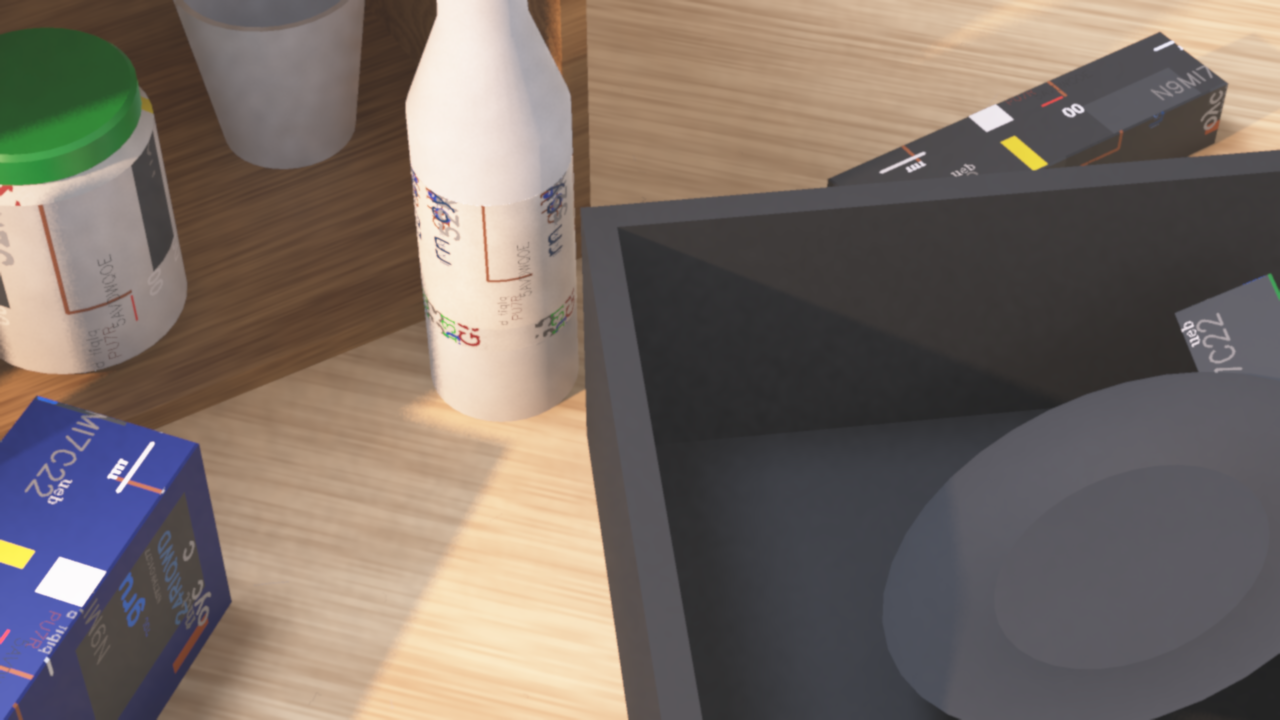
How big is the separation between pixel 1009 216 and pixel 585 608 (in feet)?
0.694

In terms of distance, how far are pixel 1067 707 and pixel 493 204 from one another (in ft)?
0.899

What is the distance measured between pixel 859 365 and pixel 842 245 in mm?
65

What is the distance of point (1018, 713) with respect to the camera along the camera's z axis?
0.712m

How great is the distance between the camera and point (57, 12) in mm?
1007

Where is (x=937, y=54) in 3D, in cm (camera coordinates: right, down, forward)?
(14.0, -14.4, 106.9)

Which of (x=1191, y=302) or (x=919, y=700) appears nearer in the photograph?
(x=919, y=700)

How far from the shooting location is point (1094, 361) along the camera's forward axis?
88.9cm

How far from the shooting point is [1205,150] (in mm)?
1021

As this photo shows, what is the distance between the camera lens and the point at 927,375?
2.898 ft

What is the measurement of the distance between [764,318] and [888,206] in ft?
0.219

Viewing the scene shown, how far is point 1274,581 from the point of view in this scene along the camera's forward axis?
0.711 meters

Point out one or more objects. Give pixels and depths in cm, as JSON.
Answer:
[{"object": "plate", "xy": [1099, 557], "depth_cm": 76.5}]

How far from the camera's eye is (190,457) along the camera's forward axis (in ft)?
2.542

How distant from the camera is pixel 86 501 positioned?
2.492ft

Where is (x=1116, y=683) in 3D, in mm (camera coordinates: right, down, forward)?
(148, 100, 707)

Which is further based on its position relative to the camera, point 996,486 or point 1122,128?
point 1122,128

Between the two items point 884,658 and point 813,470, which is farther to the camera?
point 813,470
